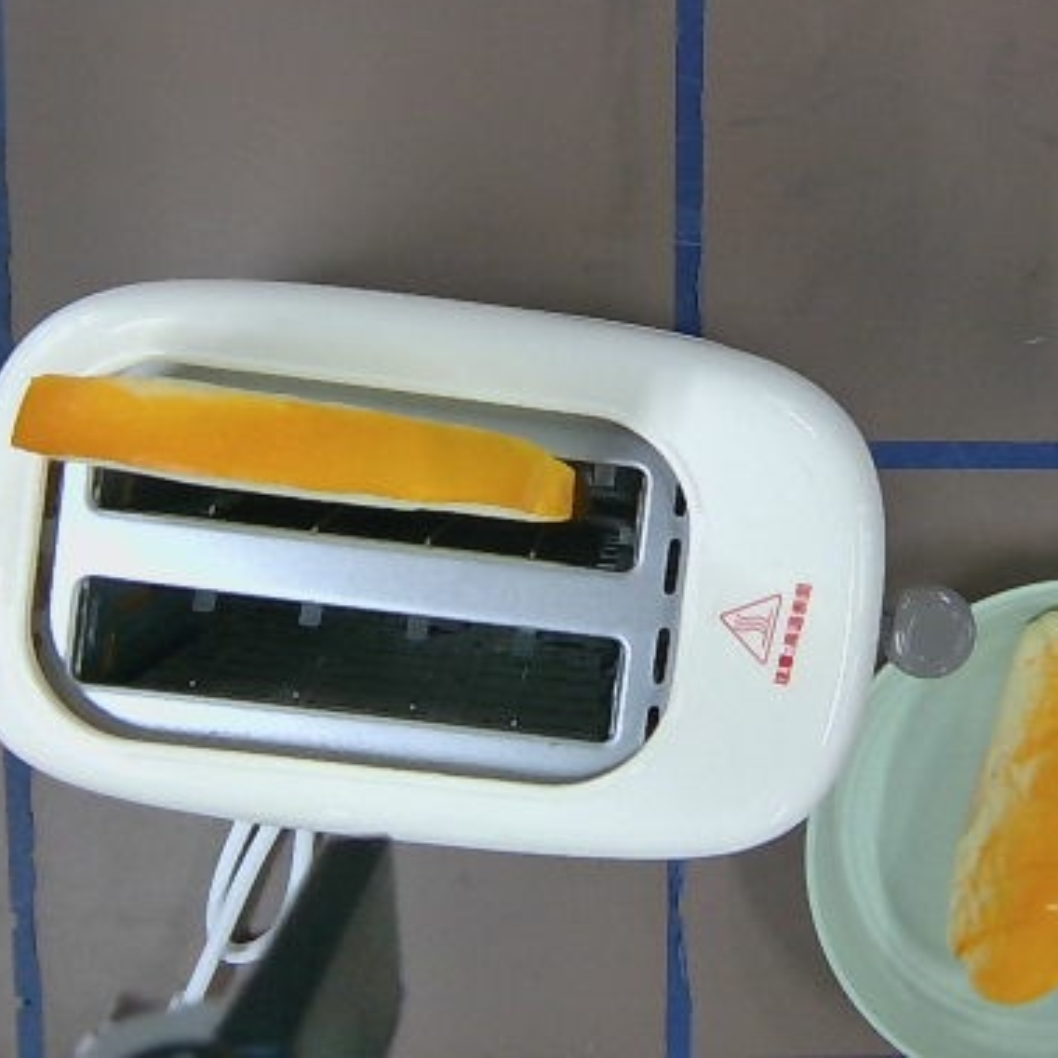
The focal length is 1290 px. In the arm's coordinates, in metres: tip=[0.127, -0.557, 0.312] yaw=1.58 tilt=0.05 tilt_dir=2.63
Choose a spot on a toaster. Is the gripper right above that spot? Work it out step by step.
Toaster: at (632, 679)
Going straight down, the gripper lands at: (721, 605)
Error right in the picture ~ -0.021 m
Error up in the picture ~ -0.018 m
Picture right, in the arm's axes = (cos(yaw), sin(yaw)) = (cos(1.58), sin(1.58)) = (-0.009, 1.000)
Picture up, in the arm's axes = (-sin(yaw), cos(yaw)) = (-1.000, -0.009)
Move = error right * picture right + error up * picture up = -0.021 * (-0.009, 1.000) + (-0.018) * (-1.000, -0.009) = (0.018, -0.021) m
New position = tip + move = (0.127, -0.557) + (0.018, -0.021) = (0.145, -0.578) m
Length of the move = sqrt(0.018**2 + (-0.021)**2) = 0.028 m
Lined up (within 0.02 m)? 0.028 >= 0.02, so no
